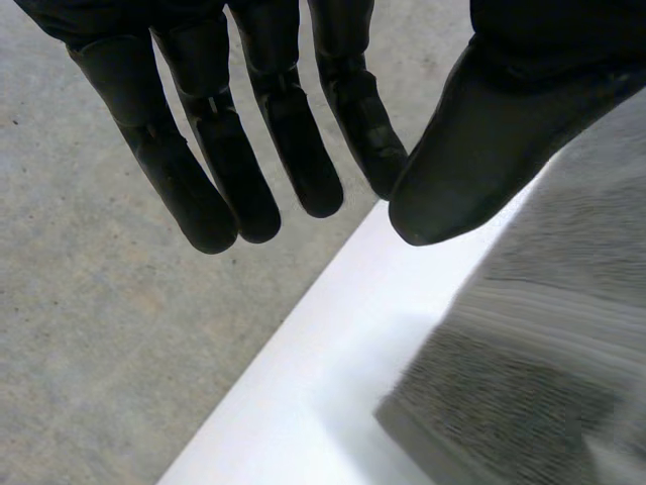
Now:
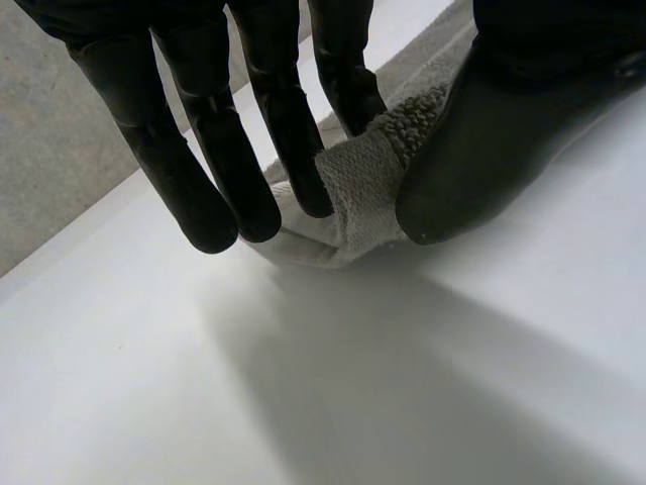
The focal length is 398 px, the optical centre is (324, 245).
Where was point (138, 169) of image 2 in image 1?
[277, 330]
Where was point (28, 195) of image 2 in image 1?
[163, 391]
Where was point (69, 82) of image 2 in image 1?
[193, 250]
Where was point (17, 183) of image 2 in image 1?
[151, 379]
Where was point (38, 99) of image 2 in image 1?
[165, 278]
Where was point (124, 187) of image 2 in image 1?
[267, 359]
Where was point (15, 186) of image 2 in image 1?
[149, 383]
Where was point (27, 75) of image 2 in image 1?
[153, 255]
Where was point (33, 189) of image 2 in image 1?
[168, 382]
